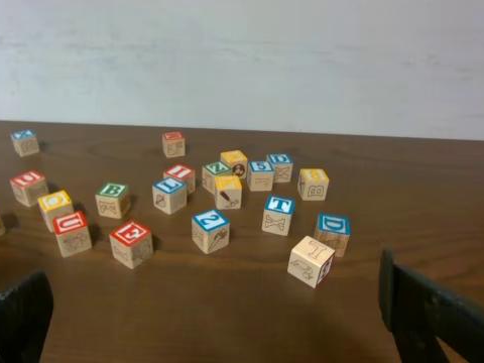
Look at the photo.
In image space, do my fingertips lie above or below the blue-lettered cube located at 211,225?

below

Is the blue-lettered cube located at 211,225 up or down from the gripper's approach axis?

down

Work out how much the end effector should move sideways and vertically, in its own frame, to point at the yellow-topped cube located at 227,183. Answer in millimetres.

right: 17, down: 98

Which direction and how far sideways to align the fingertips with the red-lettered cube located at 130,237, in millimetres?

left: 79

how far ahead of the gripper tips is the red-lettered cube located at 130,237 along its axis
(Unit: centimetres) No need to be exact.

19

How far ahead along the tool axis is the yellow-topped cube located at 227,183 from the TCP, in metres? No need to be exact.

0.29

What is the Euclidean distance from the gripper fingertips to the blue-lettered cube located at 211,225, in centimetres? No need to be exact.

24

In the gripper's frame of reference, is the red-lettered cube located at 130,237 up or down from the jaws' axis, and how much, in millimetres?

down: 109

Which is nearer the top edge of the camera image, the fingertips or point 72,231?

point 72,231

